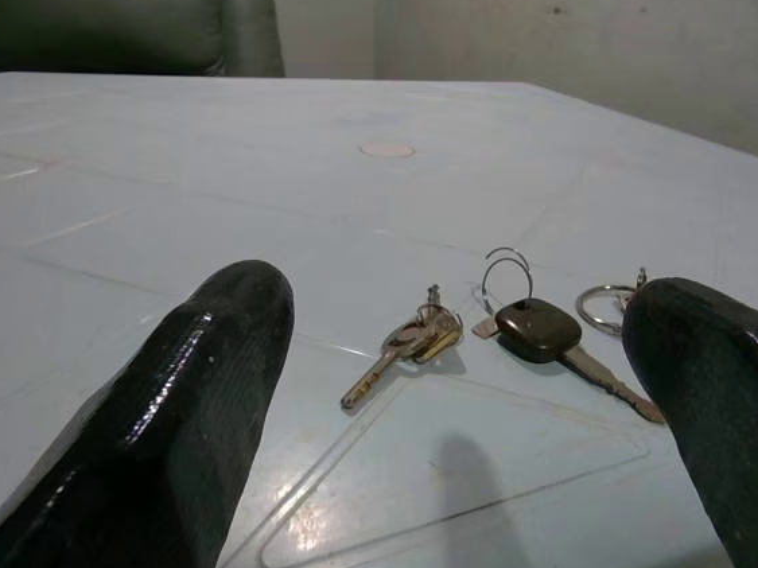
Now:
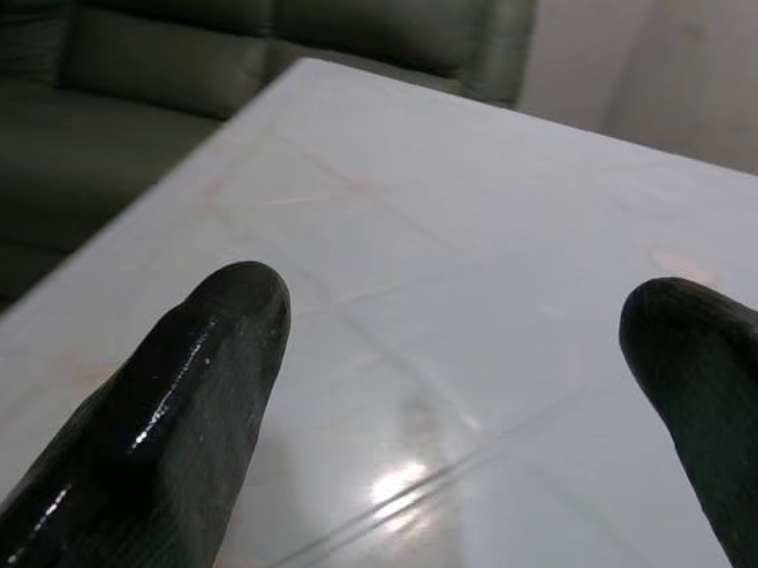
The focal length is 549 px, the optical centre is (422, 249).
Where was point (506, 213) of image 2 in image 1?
[226, 149]
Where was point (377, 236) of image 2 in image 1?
[75, 192]
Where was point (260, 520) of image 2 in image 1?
out of view
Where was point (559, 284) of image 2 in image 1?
[271, 186]
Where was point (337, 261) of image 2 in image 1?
[22, 219]
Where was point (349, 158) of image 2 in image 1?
[50, 143]
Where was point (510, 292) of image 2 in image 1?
[219, 201]
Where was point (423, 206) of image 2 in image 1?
[133, 162]
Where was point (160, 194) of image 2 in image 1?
out of view
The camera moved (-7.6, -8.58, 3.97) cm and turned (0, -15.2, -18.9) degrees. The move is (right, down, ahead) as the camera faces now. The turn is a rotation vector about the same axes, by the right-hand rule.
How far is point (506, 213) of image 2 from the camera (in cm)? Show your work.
In image 1: (226, 149)
Lens distortion: small
Without the rotation = (226, 149) rotated by (0, 15.2, 18.9) degrees = (417, 122)
Disparity in y = 122 - 213 = -91 px
Pixels from centre = 122 - 249 = -127 px
Depth = (focal length · move down - pixels from centre · move ahead) / disparity = (549 · (-8.58) - (-127) · 3.97) / (-91) = (-4710.42 - (-504.19)) / (-91) = -4206.23 / (-91) = 46.2 cm
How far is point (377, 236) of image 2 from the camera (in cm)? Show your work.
In image 1: (75, 192)
Lens distortion: small
Without the rotation = (75, 192) rotated by (0, 15.2, 18.9) degrees = (282, 123)
Disparity in y = 123 - 236 = -113 px
Pixels from centre = 123 - 249 = -126 px
Depth = (focal length · move down - pixels from centre · move ahead) / disparity = (549 · (-8.58) - (-126) · 3.97) / (-113) = (-4710.42 - (-500.22)) / (-113) = -4210.2 / (-113) = 37.3 cm
